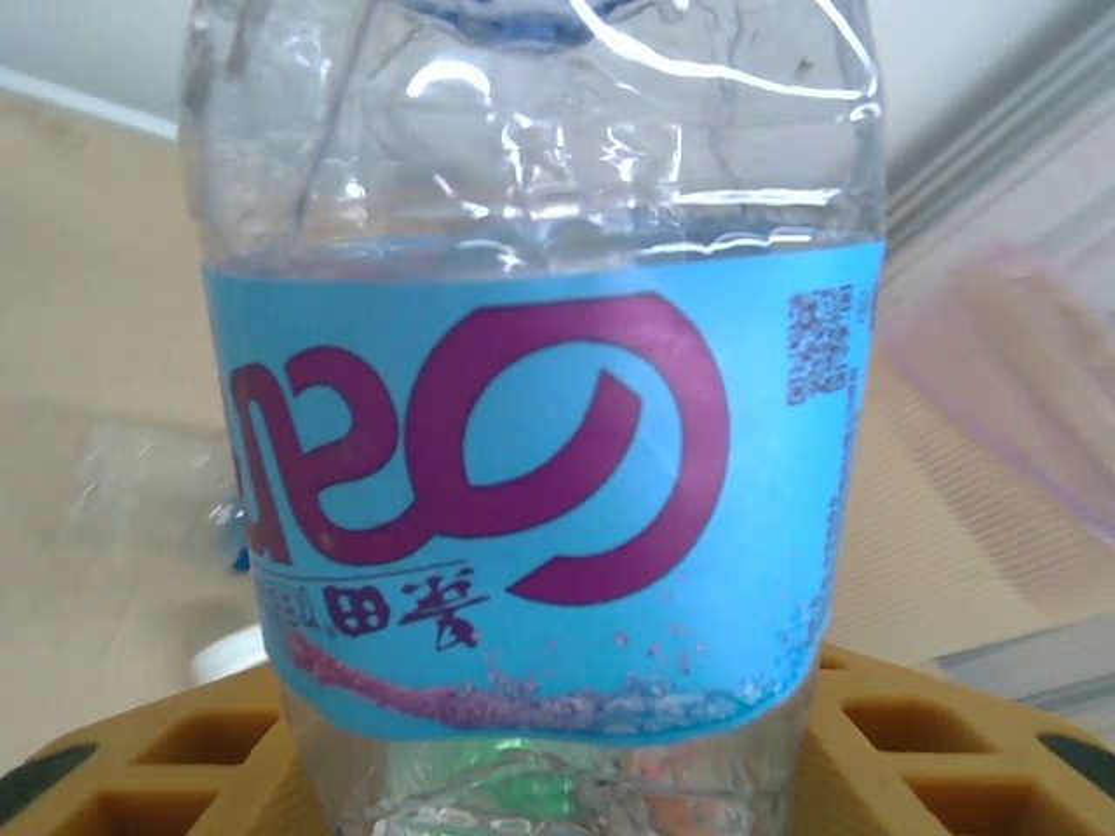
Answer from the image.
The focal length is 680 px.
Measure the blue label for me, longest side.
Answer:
~5.1 cm
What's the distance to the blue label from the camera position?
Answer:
~4.9 cm
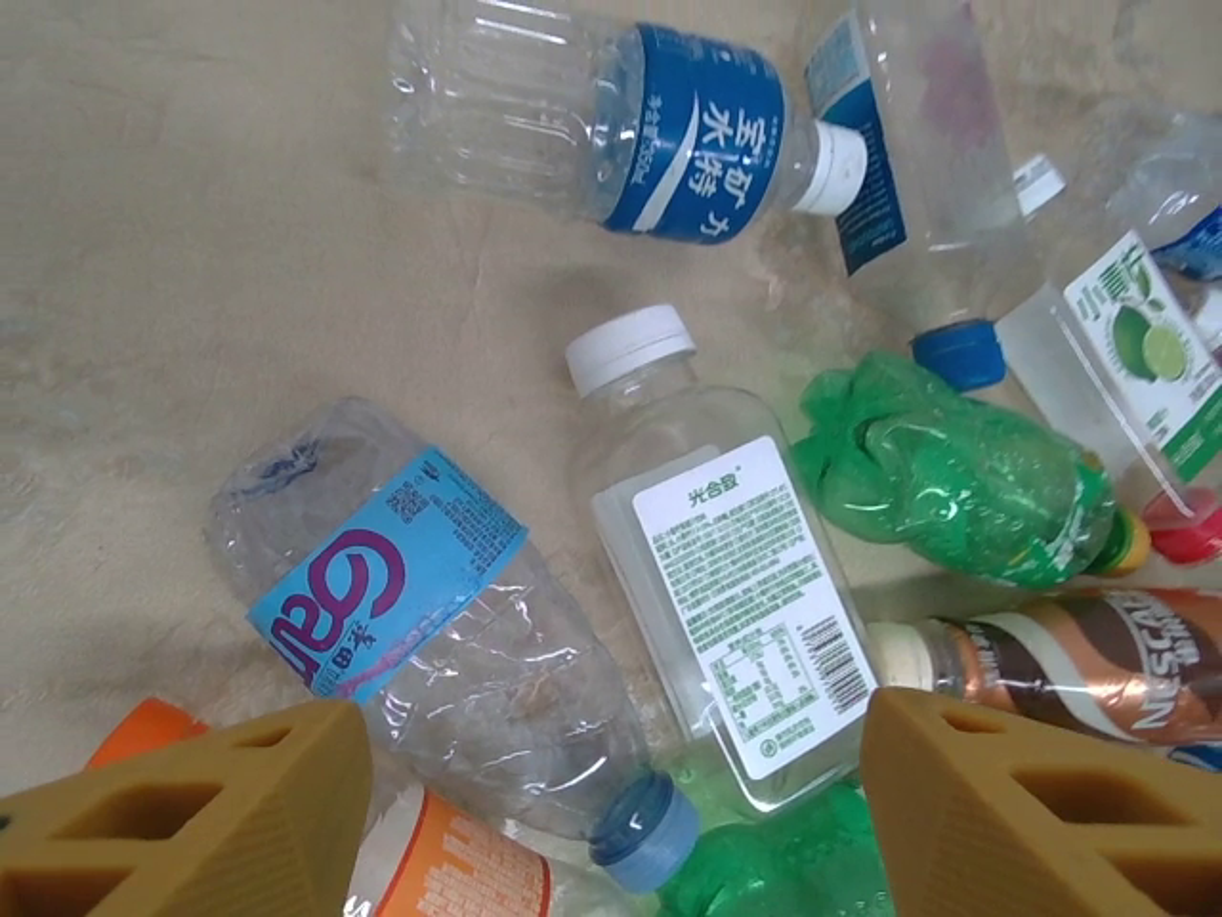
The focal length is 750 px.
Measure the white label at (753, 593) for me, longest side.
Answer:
~9.2 cm
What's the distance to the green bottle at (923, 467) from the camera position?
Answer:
~23.1 cm
